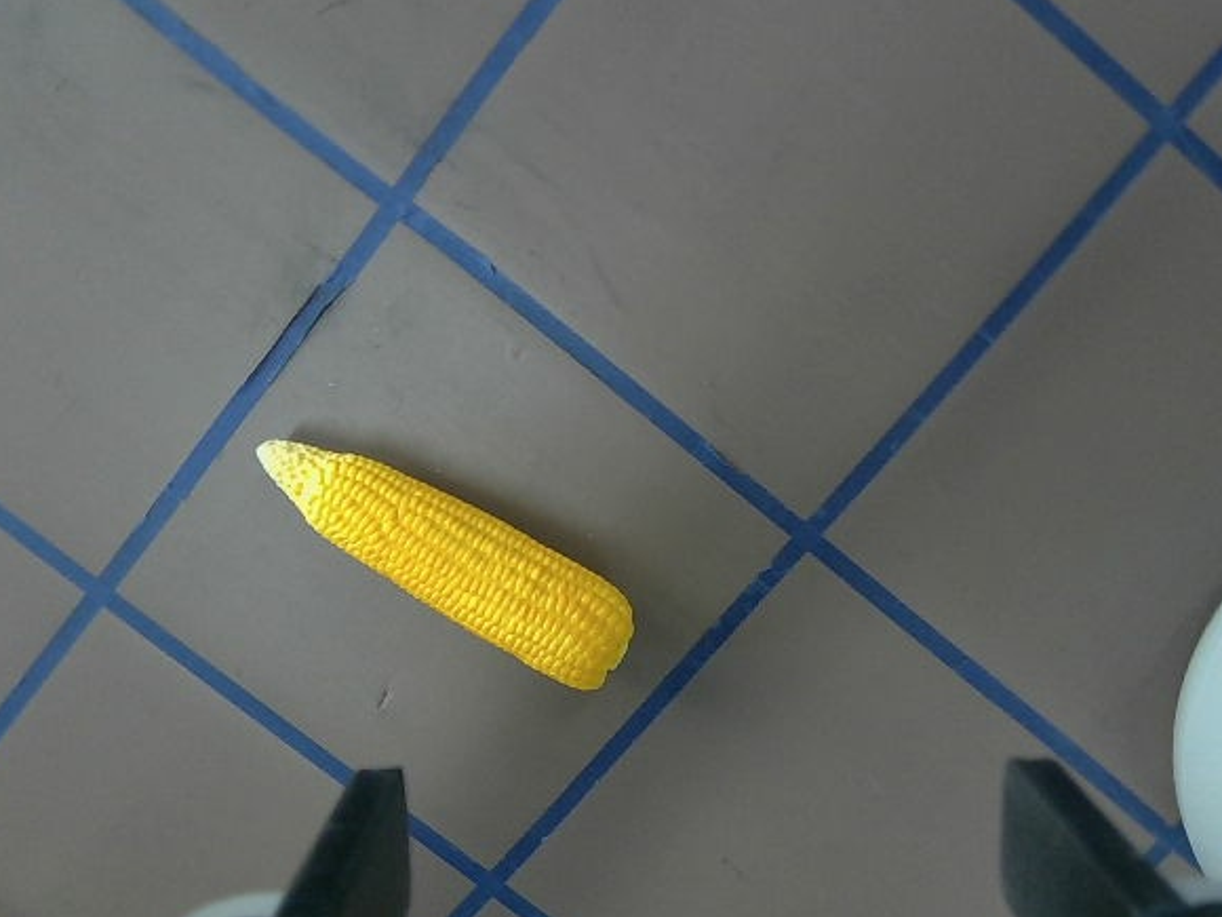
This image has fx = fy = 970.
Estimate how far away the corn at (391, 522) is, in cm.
42.8
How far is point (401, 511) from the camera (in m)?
0.418
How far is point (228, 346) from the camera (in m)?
0.447
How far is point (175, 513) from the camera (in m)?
0.462
